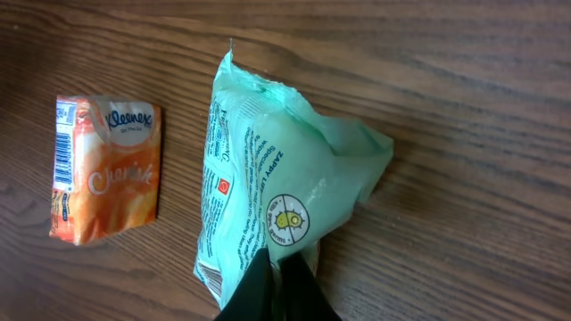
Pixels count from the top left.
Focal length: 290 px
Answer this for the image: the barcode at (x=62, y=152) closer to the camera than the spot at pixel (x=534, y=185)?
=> no
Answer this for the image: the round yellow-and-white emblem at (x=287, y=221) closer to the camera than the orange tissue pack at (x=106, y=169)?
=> yes
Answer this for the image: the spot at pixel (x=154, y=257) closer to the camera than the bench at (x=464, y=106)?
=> no
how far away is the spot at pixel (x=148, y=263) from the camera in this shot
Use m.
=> 0.194m
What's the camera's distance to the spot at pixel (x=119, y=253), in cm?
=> 20.6cm
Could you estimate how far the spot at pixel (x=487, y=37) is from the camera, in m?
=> 0.117m
